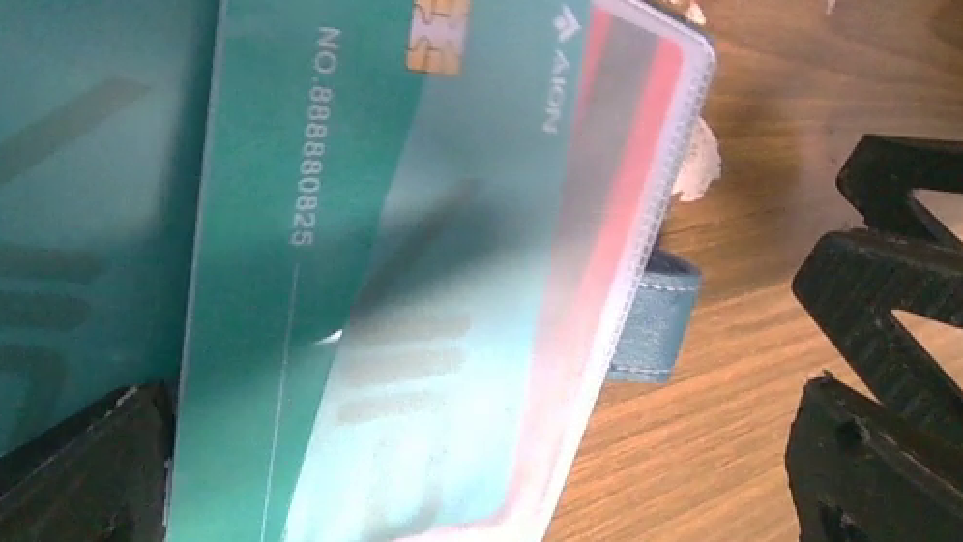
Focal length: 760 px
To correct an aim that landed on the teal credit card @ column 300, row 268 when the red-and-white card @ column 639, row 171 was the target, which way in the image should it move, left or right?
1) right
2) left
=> 1)
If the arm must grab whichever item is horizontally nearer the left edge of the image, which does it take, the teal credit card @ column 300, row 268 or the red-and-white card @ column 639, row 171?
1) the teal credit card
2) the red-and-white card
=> 1)
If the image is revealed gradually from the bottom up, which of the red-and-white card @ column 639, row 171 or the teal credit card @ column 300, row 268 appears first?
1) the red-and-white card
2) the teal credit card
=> 2)
